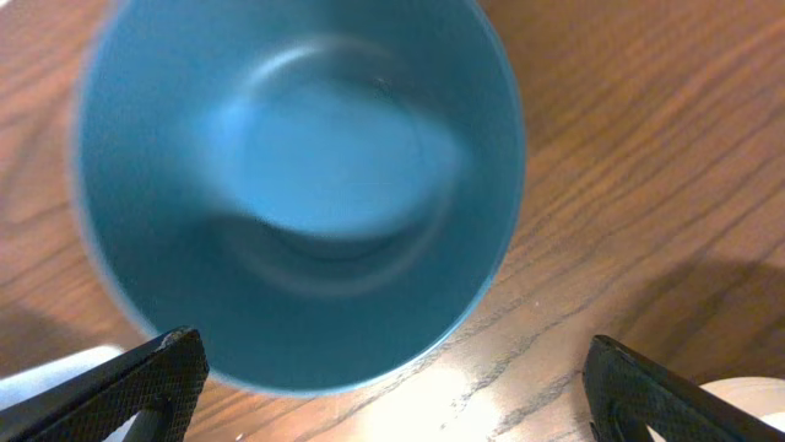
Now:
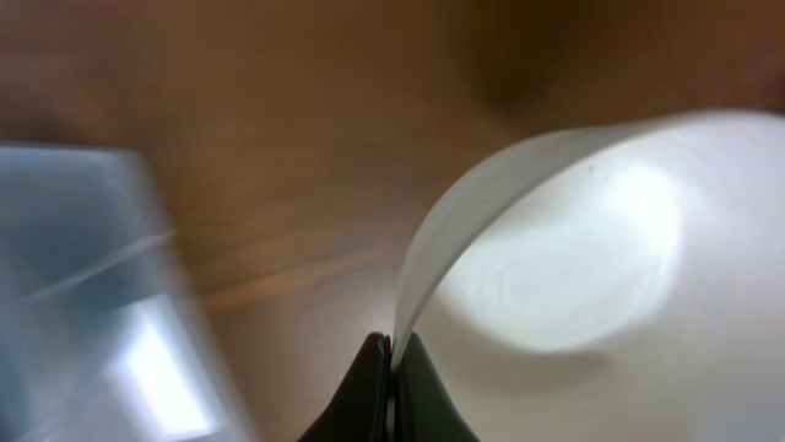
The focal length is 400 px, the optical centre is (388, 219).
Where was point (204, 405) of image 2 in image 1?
out of view
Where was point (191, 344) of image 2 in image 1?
out of view
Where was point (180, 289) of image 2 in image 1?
out of view
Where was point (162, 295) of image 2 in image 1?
out of view
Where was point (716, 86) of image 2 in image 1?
out of view
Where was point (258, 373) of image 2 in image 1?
out of view
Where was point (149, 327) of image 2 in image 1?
out of view
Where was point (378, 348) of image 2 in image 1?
on the gripper
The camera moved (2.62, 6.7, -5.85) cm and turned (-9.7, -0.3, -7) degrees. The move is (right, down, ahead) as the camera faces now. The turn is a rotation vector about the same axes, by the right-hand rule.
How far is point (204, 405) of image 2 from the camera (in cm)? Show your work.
Same point in image 1: out of view, so can't triangulate
Estimated depth ≈ 34.0 cm
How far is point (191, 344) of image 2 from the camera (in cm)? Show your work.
Same point in image 1: out of view, so can't triangulate
Estimated depth ≈ 32.9 cm
